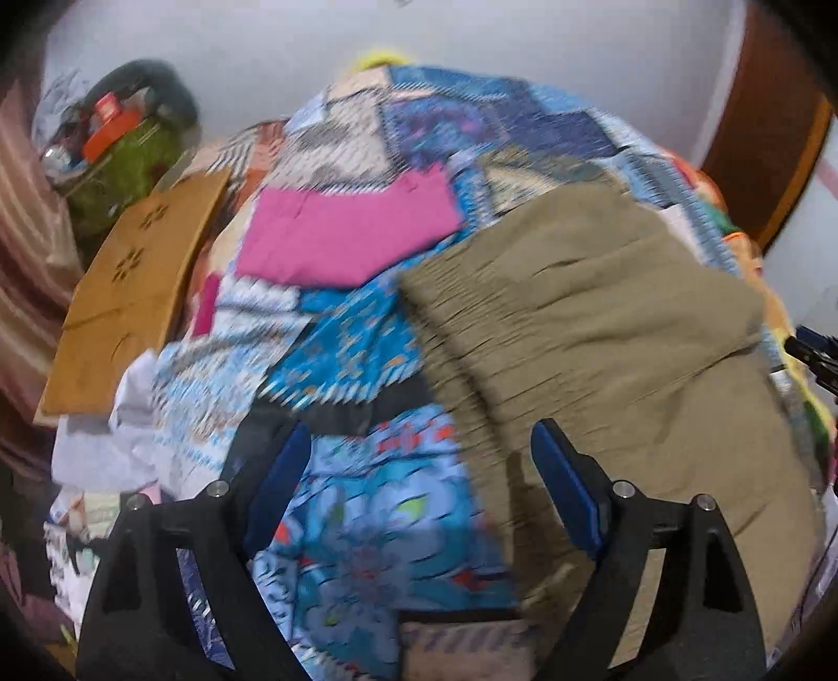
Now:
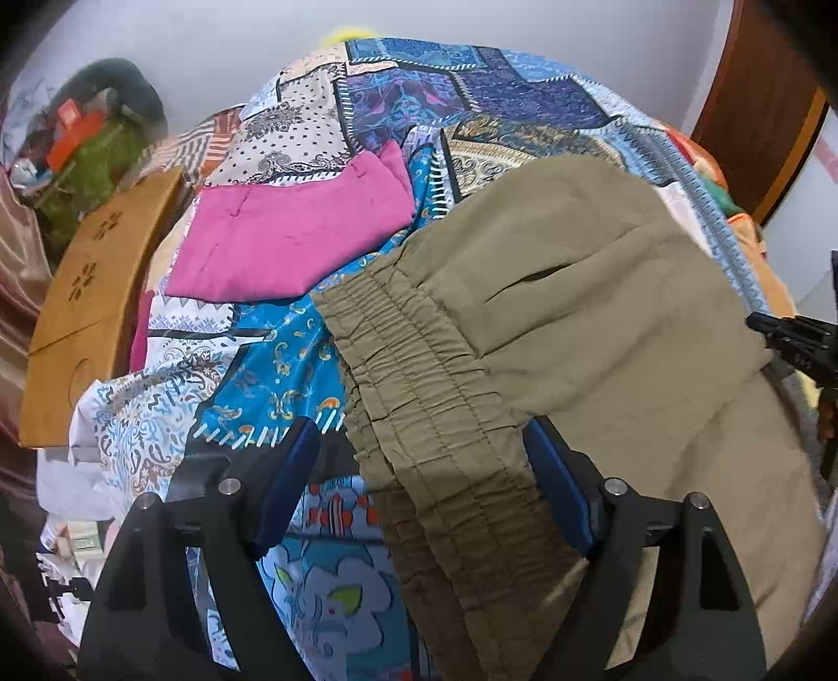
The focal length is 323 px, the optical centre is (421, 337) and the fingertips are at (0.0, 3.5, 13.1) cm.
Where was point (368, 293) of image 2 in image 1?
[444, 272]
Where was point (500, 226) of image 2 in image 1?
[536, 233]
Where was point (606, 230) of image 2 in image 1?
[616, 241]
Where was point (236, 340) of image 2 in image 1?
[302, 317]
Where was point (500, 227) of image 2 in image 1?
[536, 234]
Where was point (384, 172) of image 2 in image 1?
[432, 188]
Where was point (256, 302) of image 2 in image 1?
[319, 288]
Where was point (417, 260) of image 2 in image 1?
[478, 252]
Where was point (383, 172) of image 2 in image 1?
[431, 188]
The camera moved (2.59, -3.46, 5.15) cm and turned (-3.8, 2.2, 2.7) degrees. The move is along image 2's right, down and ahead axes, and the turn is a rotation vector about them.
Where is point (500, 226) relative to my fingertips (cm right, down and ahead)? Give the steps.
In image 1: (536, 233)
Lens distortion: too large to triangulate
Depth ≈ 16.4 cm
Right of the camera ≈ 4.3 cm
Down from the camera ≈ -6.0 cm
From the fingertips = (right, down, depth) - fingertips = (4.3, -6.0, 16.4) - (0.0, 3.5, 13.1) = (4.3, -9.5, 3.3) cm
Would the fingertips close on that exact spot? no
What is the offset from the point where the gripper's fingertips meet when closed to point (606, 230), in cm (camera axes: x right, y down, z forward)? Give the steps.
In image 1: (616, 241)
Lens distortion: too large to triangulate
Depth ≈ 14.9 cm
Right of the camera ≈ 10.2 cm
Down from the camera ≈ -5.8 cm
From the fingertips = (right, down, depth) - fingertips = (10.2, -5.8, 14.9) - (0.0, 3.5, 13.1) = (10.2, -9.3, 1.8) cm
Would the fingertips close on that exact spot? no
